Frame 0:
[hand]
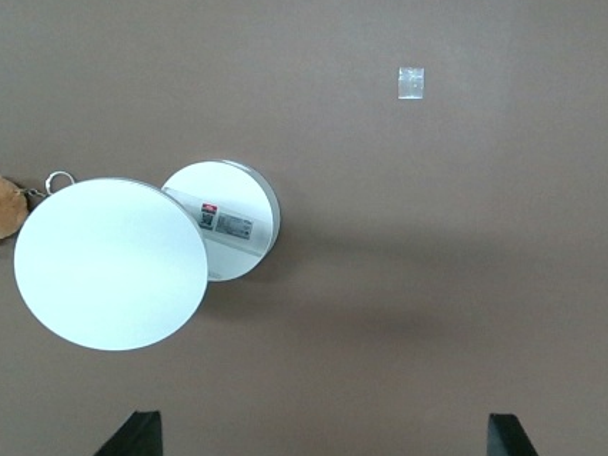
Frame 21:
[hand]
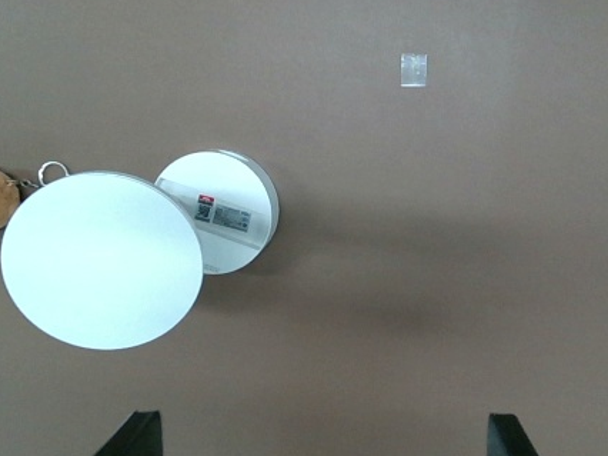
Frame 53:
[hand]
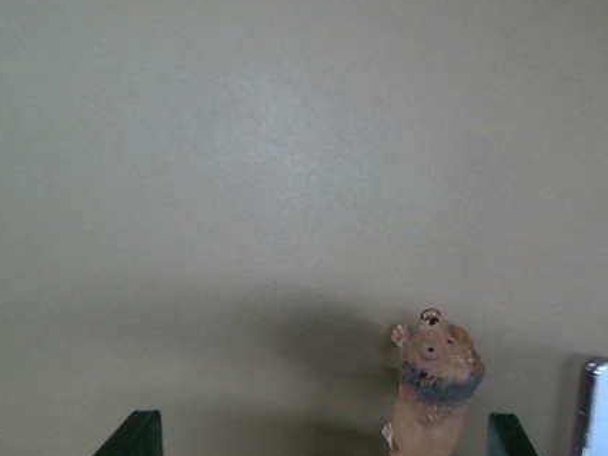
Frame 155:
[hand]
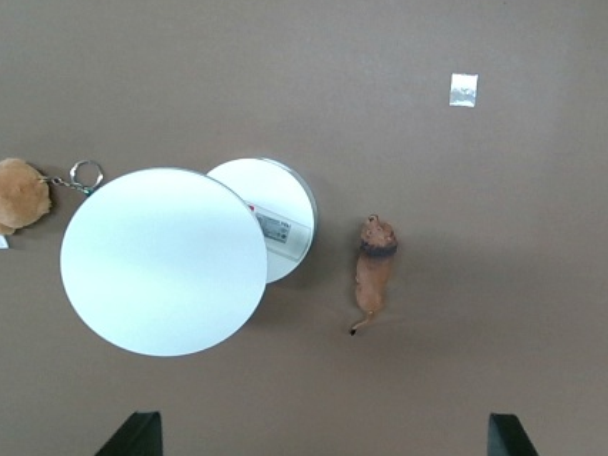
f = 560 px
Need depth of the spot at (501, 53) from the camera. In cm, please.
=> 49.3 centimetres
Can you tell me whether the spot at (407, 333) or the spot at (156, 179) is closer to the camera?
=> the spot at (156, 179)
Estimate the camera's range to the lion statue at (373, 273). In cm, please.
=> 52.7 centimetres
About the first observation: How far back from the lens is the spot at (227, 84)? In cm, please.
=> 54.9 centimetres
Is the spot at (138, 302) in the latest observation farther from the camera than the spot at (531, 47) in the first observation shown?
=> no
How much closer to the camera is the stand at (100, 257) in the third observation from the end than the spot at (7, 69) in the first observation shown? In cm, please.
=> 22.1 centimetres
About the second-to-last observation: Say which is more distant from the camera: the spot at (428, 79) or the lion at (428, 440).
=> the spot at (428, 79)
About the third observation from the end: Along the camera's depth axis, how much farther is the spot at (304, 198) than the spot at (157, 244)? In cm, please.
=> 19.3 centimetres
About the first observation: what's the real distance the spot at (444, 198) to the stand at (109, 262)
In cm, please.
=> 32.1 centimetres
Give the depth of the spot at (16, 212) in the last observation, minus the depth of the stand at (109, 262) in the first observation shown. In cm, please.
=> 16.3 centimetres
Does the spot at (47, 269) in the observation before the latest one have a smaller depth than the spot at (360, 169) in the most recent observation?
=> yes
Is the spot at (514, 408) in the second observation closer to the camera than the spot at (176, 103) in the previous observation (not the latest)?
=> no
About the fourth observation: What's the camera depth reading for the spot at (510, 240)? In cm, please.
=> 52.0 centimetres
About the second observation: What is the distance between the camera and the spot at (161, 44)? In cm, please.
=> 53.4 centimetres
